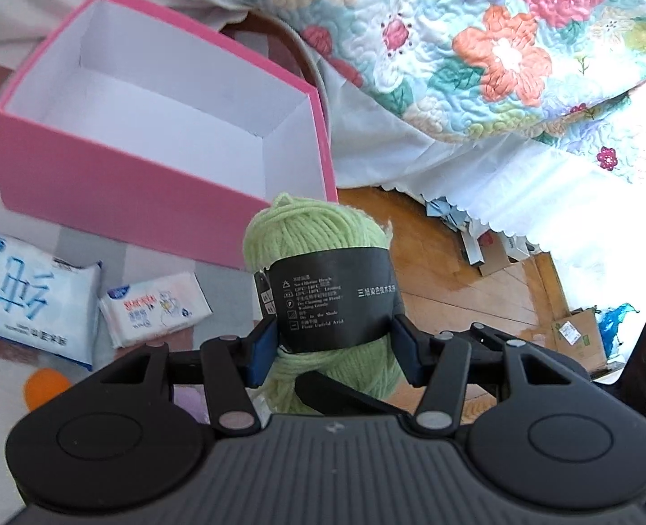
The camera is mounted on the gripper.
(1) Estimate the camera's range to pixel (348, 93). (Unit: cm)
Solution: 39.9
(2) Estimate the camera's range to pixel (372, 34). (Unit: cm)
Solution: 31.9
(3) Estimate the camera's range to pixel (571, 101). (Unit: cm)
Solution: 36.1
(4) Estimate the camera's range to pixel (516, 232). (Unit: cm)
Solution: 57.9
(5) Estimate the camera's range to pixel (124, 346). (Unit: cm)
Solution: 21.6
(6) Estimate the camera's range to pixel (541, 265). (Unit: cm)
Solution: 184.3
